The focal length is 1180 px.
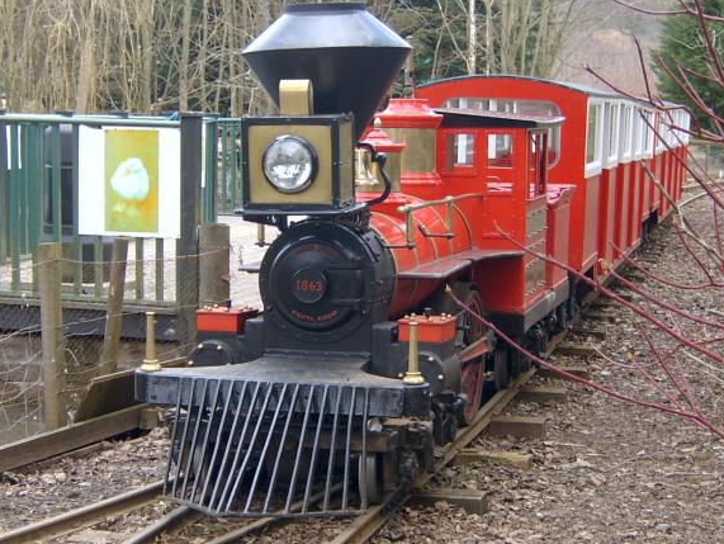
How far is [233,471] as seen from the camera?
6.38m

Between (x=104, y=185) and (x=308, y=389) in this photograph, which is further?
(x=104, y=185)

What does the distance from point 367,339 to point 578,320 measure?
22.2 feet

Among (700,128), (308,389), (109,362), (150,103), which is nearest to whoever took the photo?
(700,128)

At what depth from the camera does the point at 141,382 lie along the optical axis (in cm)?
658

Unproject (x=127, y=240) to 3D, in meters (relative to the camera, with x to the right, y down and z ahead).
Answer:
(-1.87, -0.25, 9.39)

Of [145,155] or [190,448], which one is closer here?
[190,448]

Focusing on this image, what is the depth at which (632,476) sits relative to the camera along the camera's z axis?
7.63m

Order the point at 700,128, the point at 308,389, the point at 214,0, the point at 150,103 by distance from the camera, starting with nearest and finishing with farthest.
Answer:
the point at 700,128 < the point at 308,389 < the point at 150,103 < the point at 214,0

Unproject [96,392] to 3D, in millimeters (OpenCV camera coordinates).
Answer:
(-1926, 875, 8551)

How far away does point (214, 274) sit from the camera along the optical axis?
9869 mm

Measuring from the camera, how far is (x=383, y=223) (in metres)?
7.65

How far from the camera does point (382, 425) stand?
6.36 meters

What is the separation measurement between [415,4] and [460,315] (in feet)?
64.2

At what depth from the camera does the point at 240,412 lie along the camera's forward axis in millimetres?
6507

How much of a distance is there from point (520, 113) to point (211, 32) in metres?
9.63

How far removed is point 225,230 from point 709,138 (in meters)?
7.60

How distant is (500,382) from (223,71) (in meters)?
12.1

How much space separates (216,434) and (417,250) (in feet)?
6.26

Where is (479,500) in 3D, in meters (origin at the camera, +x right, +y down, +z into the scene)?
(0.67, 1.30, 6.75)

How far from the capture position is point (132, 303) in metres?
10.4

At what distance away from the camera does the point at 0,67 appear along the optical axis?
14.3m

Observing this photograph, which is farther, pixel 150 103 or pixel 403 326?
pixel 150 103
